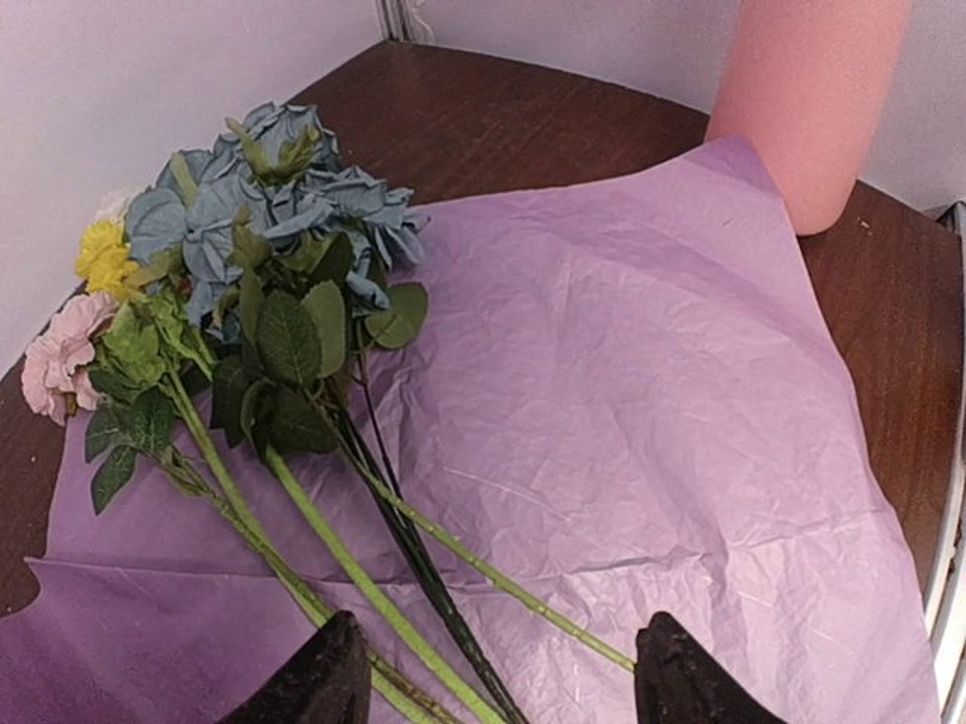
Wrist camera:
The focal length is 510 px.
how far forward must the claw go to be level with the bouquet located at (236, 278)
Answer:
18.1 centimeters more.
Should the end effector go left or right so it's aligned with the bouquet located at (236, 278)?
Answer:
I'm going with left.
